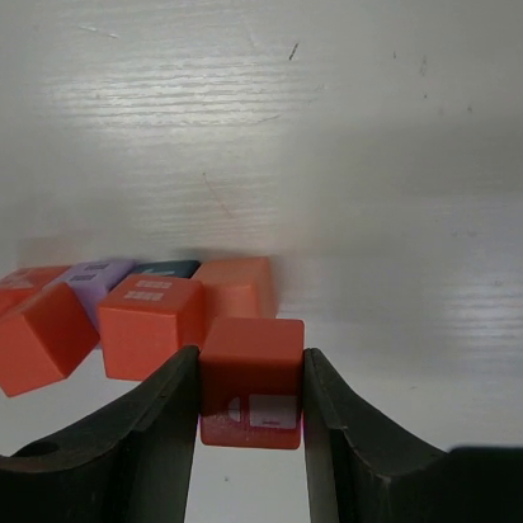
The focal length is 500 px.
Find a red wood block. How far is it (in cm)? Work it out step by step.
Position in the image: (251, 358)
Endpoints: (248, 446), (252, 319)
Span in the image = sqrt((252 - 248)**2 + (446 - 319)**2) = 127 px
True span ~ 3.7 cm
Depth = focal length * true span / span in the image = 500 * 3.7 / 127 = 14.6 cm
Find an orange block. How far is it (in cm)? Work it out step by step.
Position in the image: (32, 348)
Endpoints: (16, 308), (57, 381)
Span in the image = sqrt((57 - 16)**2 + (381 - 308)**2) = 84 px
True span ~ 3.0 cm
Depth = focal length * true span / span in the image = 500 * 3.0 / 84 = 17.9 cm
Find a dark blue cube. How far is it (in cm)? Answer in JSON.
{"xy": [170, 267], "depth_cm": 21.4}
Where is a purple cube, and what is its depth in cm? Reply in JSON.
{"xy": [90, 279], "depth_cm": 20.4}
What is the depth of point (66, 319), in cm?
19.0
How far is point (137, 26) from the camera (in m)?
0.18
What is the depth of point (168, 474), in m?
0.10
